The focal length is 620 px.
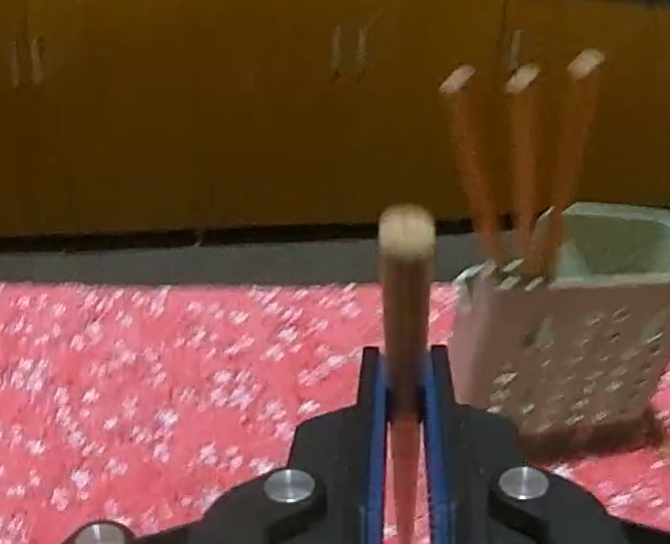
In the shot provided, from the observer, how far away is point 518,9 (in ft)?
4.375

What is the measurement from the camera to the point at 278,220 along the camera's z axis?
5.293 feet

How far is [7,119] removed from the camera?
1326 mm

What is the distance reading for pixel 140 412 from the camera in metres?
0.377

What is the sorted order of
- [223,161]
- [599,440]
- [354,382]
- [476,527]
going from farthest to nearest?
[223,161] > [354,382] > [599,440] > [476,527]

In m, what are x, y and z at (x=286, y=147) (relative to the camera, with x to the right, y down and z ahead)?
(-0.123, -0.305, 1.488)

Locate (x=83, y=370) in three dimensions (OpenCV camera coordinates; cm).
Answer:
(-17.6, 7.1, 40.0)

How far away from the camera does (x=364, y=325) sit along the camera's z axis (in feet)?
1.492

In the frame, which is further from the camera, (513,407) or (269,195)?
(269,195)

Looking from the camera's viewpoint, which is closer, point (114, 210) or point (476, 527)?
point (476, 527)

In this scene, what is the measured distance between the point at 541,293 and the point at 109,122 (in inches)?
52.44

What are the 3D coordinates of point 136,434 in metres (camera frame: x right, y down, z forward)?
(-0.126, 0.103, 0.363)

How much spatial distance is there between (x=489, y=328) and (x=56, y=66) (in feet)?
4.347

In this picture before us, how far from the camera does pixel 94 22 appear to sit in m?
1.230

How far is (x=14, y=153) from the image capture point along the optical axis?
54.48 inches

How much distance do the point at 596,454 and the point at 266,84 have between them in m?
1.209

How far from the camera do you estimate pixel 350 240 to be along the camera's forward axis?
1.685 m

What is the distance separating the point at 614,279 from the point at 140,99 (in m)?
1.303

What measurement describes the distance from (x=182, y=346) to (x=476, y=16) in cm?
120.6

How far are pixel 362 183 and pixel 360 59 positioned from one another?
1.103ft

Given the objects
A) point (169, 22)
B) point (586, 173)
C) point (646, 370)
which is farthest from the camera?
point (586, 173)

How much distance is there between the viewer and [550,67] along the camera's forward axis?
4.701 feet
